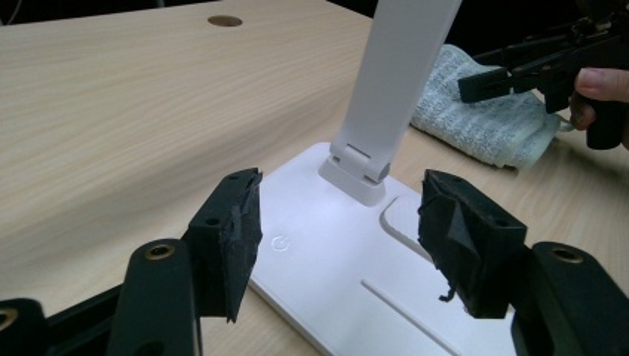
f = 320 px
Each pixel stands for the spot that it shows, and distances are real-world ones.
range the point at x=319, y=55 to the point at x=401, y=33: 0.274 m
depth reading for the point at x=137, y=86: 0.302 m
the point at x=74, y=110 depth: 0.263 m
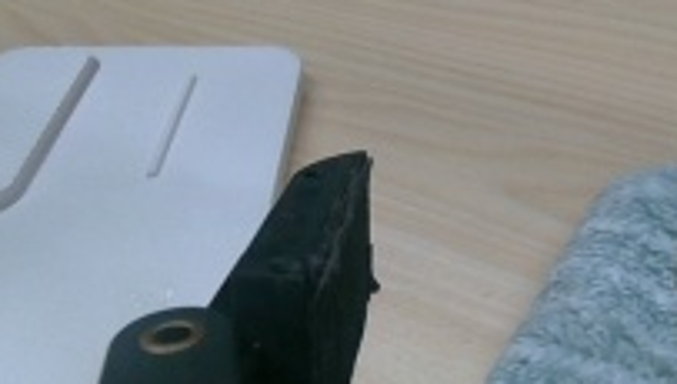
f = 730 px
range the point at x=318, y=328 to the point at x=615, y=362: 0.103 m
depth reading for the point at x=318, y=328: 0.073 m
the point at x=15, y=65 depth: 0.306 m
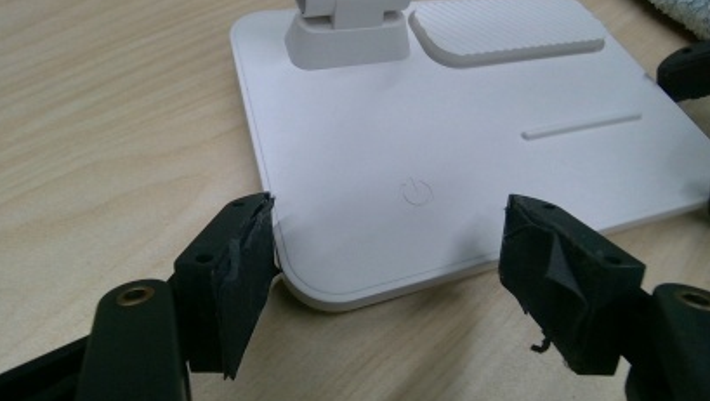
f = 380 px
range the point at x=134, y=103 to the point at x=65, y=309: 0.078 m
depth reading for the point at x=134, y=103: 0.142 m
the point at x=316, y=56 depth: 0.137 m
